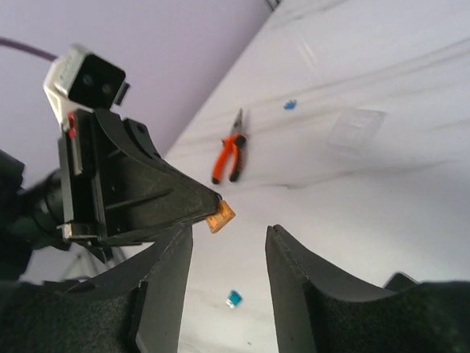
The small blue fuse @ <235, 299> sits 11.2in from the gripper's fingertips.
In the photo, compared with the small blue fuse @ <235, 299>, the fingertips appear higher.
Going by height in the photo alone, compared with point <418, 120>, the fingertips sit lower.
